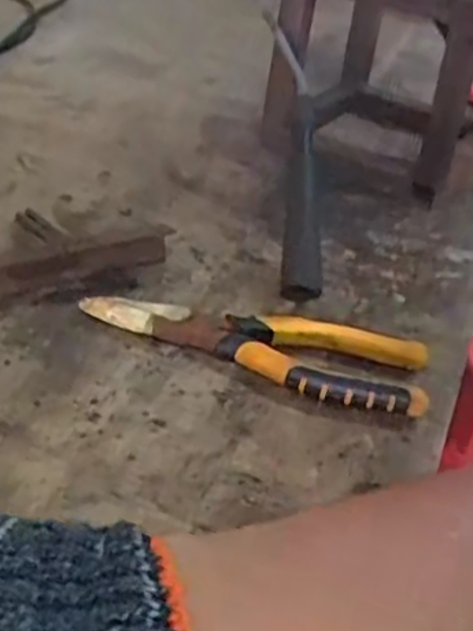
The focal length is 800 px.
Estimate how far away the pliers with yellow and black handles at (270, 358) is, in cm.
43.3
